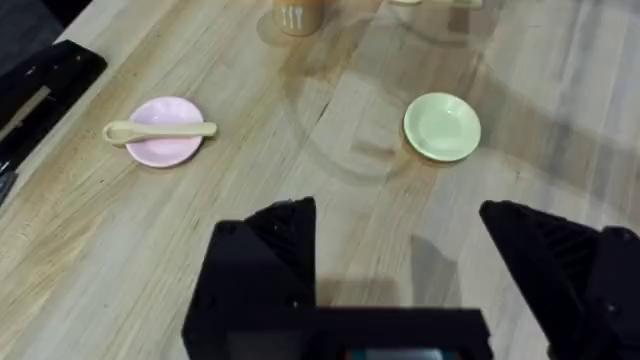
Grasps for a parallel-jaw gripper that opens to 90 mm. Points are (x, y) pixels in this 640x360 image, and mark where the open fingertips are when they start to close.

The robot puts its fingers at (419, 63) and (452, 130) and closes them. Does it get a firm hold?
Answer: No

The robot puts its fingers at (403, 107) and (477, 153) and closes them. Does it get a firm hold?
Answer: Yes

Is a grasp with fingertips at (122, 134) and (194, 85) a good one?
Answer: No

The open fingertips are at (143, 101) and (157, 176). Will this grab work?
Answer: Yes

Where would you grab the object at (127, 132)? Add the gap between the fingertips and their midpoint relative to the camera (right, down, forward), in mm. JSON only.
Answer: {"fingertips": [[128, 159], [204, 109]], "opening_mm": 90, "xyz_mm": [-154, -51, 374]}

